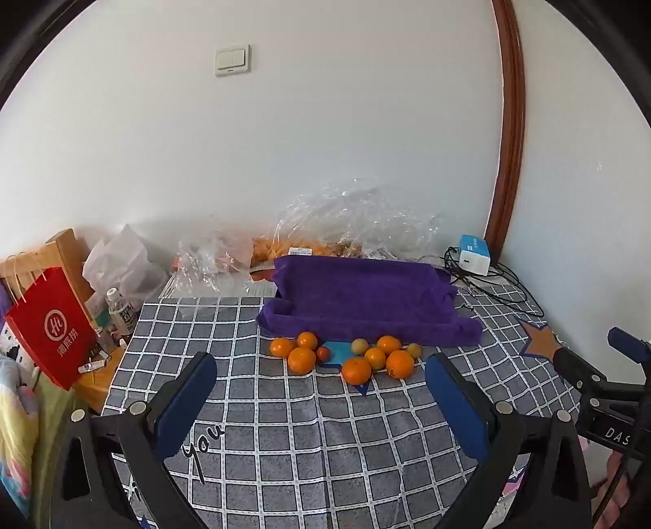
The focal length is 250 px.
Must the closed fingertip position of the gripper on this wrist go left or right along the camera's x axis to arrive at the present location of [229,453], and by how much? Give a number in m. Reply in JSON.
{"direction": "left", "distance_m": 0.110}

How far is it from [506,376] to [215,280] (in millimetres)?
574

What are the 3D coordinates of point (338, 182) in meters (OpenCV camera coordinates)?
(0.044, -0.258, 0.606)

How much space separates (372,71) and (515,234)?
639 millimetres

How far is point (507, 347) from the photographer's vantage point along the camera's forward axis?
36.1 cm

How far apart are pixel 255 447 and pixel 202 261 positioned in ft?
1.282

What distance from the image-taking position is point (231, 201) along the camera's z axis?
605mm

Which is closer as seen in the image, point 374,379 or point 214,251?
point 374,379

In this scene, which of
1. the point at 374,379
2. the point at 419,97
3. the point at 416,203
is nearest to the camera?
the point at 374,379

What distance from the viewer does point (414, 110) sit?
1.675ft

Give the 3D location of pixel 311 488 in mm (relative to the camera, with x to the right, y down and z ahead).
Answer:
(-12, 226, 206)

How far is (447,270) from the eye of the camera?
23.53 inches

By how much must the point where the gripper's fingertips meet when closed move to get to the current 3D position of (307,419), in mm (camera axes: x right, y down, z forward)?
(-17, 137, 151)

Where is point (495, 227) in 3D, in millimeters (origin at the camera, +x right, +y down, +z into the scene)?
(575, -182, 667)

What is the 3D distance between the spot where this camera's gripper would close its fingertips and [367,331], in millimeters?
272

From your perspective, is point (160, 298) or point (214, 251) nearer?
point (160, 298)

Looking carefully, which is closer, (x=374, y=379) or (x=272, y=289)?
(x=374, y=379)

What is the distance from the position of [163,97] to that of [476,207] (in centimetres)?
97.6

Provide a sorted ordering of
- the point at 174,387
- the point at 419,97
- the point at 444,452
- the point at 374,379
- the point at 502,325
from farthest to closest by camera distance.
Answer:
the point at 419,97 > the point at 502,325 > the point at 374,379 > the point at 444,452 > the point at 174,387

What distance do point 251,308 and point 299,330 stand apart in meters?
0.115

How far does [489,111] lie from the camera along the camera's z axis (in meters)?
0.496

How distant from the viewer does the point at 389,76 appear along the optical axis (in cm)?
45.8

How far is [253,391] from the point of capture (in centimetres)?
31.0

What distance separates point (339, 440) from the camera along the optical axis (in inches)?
10.03

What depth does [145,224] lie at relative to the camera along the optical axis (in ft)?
1.969

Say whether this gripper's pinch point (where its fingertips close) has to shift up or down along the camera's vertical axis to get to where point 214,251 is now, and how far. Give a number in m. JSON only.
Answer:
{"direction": "up", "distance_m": 0.102}

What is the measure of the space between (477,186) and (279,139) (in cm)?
60.0
